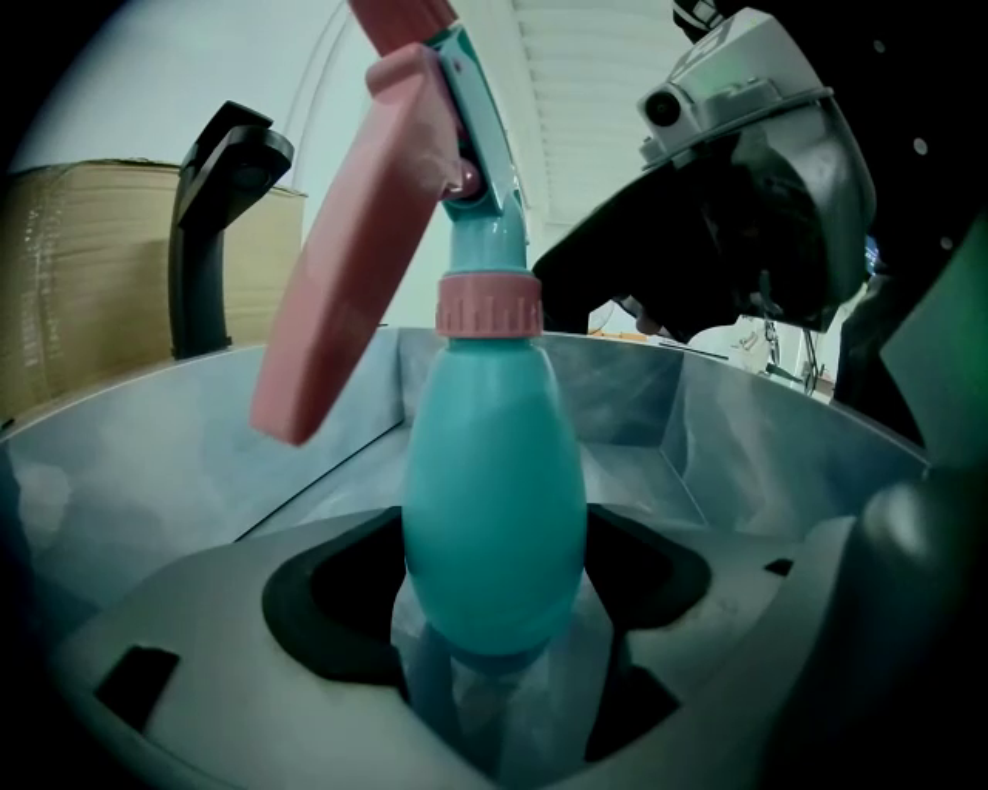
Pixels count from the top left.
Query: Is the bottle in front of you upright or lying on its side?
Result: Upright
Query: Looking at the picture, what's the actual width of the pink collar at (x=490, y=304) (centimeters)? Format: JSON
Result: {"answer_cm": 1.7}
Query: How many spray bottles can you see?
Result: There is one spray bottle.
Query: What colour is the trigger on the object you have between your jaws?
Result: Pink
